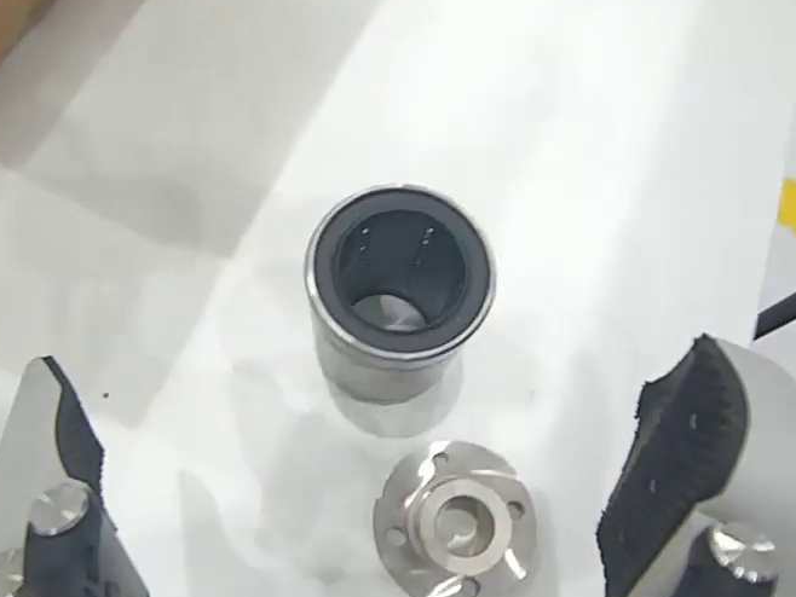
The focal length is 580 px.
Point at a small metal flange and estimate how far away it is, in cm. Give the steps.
Location: (451, 515)
Edge pixels: (374, 526), (535, 526)
Span in the image = 535 - 374 = 161 px
Real span ≈ 5.5 cm
Depth = focal length * real span / span in the image = 580 * 5.5 / 161 = 19.8 cm
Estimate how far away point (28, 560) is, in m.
0.080
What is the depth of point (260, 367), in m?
0.220
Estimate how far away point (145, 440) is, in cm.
21.2
